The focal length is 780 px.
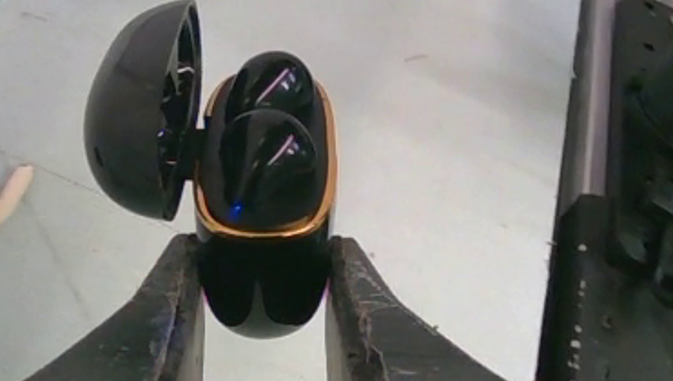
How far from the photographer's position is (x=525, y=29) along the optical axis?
0.42 metres

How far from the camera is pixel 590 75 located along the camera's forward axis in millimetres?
409

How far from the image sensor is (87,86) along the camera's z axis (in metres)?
0.30

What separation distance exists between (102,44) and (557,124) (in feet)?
0.70

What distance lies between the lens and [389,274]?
0.29 meters

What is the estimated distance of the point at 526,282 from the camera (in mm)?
314

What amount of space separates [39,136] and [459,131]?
0.593 ft

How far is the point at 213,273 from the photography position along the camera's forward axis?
0.12 meters

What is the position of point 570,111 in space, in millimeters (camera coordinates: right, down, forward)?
(117, -40, 401)

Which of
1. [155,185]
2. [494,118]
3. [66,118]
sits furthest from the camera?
[494,118]

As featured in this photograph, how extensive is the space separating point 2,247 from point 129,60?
155 millimetres

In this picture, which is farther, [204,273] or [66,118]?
[66,118]

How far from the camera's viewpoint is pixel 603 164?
1.207 ft

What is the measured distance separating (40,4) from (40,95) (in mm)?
50

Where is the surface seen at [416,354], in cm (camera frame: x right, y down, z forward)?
(0.9, 1.9, 9.0)

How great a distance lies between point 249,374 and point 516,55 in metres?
0.23

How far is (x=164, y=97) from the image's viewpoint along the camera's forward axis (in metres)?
0.12

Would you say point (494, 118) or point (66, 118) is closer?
point (66, 118)

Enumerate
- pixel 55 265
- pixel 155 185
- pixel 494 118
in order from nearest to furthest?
pixel 155 185 < pixel 55 265 < pixel 494 118

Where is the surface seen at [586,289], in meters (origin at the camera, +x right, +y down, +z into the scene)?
(0.099, 0.039, 0.319)

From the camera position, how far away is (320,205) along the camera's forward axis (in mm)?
119

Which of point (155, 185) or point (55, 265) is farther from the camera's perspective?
point (55, 265)

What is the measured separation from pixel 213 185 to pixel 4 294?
0.15 metres
